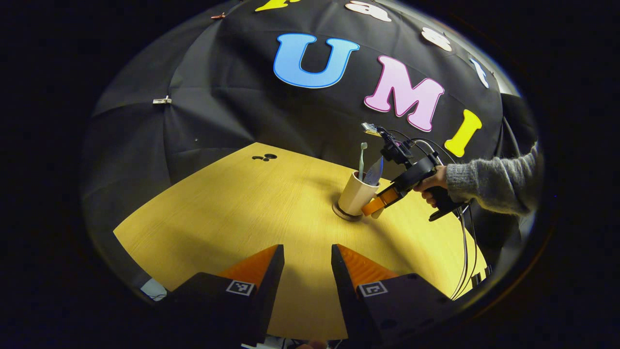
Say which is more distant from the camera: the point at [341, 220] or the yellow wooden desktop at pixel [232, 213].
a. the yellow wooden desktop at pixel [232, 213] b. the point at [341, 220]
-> b.
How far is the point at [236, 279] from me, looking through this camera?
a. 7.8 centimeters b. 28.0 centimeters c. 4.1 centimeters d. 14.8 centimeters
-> a.
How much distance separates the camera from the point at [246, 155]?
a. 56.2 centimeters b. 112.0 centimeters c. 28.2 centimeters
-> a.
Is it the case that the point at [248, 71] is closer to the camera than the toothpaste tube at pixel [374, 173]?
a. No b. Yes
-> a.
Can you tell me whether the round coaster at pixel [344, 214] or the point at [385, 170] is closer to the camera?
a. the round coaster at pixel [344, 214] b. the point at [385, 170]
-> a.
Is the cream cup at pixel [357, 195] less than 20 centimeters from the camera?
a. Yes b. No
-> b.
